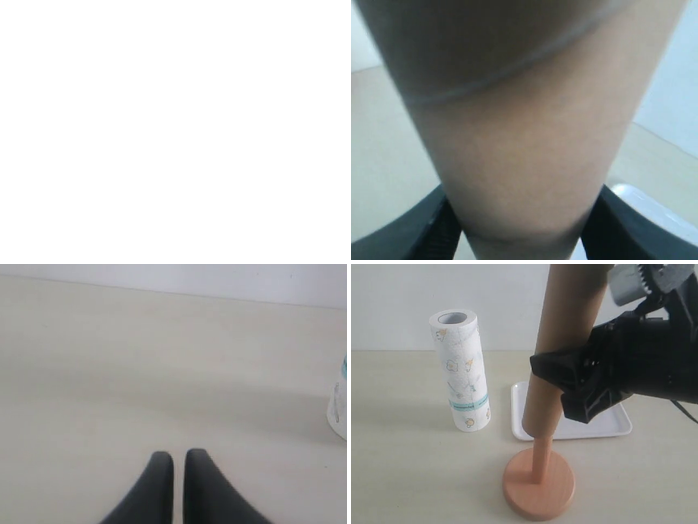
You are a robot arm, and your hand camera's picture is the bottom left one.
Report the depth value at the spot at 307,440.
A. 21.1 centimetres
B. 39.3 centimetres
B
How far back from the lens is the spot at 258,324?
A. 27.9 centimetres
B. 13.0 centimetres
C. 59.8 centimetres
C
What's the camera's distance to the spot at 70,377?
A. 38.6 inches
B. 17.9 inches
B
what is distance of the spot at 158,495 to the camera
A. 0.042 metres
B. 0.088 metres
B
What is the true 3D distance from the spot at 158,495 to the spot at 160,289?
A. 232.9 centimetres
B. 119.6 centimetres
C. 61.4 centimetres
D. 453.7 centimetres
C
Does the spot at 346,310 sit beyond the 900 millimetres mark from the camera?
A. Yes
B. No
B
